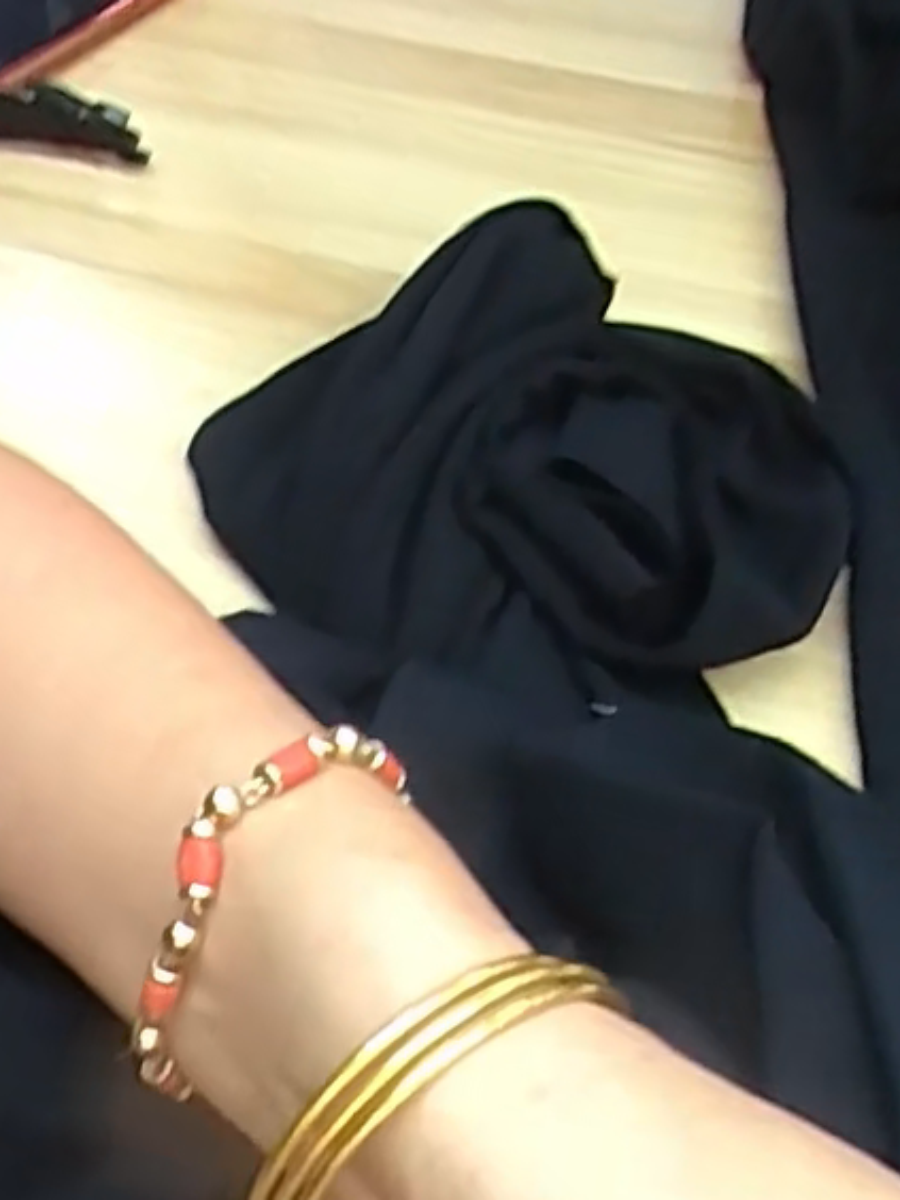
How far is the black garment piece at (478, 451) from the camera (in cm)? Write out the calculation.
Opposite edges: (343, 640), (739, 350)
Real span ≈ 13.6 cm
Span in pixels = √((739 − 343)² + (640 − 350)²) = 491 px
Focal length ≈ 1280 px
Depth = focal length × real span / span in pixels = 1280 × 13.6 / 491 = 35.5 cm
